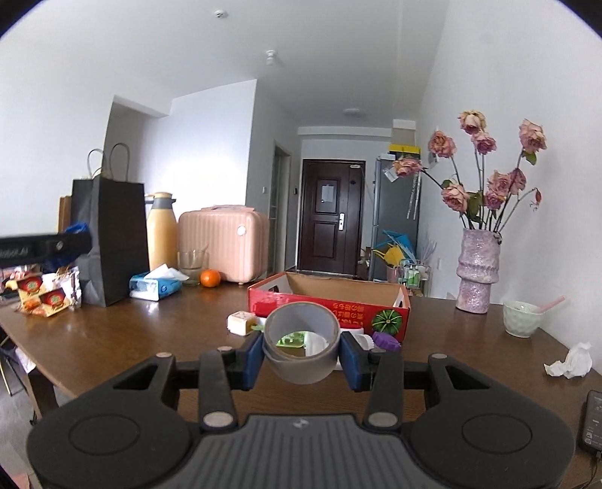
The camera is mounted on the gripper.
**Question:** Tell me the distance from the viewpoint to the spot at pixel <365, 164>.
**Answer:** roughly 4.71 meters

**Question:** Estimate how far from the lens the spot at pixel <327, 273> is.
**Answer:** roughly 5.12 meters

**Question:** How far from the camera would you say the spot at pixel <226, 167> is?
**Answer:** roughly 3.03 meters

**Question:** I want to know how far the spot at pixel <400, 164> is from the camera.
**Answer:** roughly 0.64 meters

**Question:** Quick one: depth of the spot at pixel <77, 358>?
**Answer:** roughly 0.32 meters

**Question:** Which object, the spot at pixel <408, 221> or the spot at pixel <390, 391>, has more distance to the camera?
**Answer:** the spot at pixel <408, 221>

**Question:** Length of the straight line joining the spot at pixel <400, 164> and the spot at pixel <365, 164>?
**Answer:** roughly 4.49 meters

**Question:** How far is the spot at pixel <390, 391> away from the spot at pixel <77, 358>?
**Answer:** roughly 0.47 meters

